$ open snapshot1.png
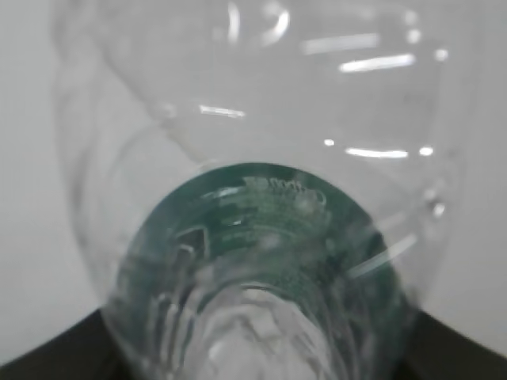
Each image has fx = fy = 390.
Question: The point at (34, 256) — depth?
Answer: The distance between the camera and the point at (34, 256) comes out to 28 centimeters.

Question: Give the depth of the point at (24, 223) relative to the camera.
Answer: Looking through the camera, the point at (24, 223) is about 29 centimeters away.

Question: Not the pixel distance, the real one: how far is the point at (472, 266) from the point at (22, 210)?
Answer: From the point at (472, 266) to the point at (22, 210) it is 40 centimeters.

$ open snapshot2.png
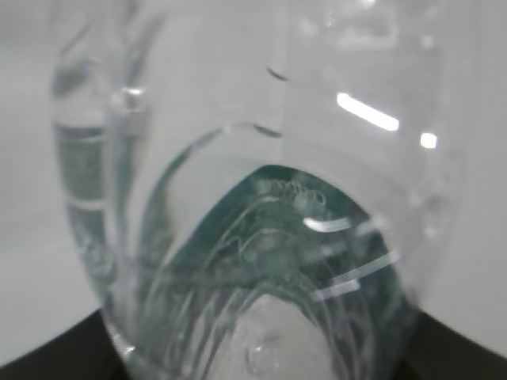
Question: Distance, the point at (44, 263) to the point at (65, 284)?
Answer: distance from the point at (44, 263) to the point at (65, 284) is roughly 3 centimeters

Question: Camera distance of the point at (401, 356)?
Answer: The camera is separated from the point at (401, 356) by 6 centimeters.

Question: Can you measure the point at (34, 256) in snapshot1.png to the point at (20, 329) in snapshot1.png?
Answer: Taking depth into account, the point at (34, 256) in snapshot1.png and the point at (20, 329) in snapshot1.png are 5 centimeters apart.

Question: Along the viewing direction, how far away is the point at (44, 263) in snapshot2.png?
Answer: The point at (44, 263) in snapshot2.png sits 24 centimeters from the camera.

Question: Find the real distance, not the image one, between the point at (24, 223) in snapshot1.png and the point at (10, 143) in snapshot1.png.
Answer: The distance of the point at (24, 223) in snapshot1.png from the point at (10, 143) in snapshot1.png is about 7 centimeters.

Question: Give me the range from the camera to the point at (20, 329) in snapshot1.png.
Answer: The z-distance from the camera to the point at (20, 329) in snapshot1.png is 24 centimeters.

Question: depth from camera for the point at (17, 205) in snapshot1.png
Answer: The depth of the point at (17, 205) in snapshot1.png is 29 centimeters.

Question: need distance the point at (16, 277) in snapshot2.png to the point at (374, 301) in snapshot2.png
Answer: Going straight from the point at (16, 277) in snapshot2.png to the point at (374, 301) in snapshot2.png covers 21 centimeters.

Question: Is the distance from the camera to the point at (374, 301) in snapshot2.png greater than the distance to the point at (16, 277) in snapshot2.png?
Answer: Nope.

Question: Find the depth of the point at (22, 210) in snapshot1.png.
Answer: The depth of the point at (22, 210) in snapshot1.png is 29 centimeters.

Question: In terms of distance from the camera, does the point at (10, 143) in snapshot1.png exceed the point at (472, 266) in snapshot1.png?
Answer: Nope.

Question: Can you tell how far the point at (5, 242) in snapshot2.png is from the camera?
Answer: The point at (5, 242) in snapshot2.png sits 21 centimeters from the camera.

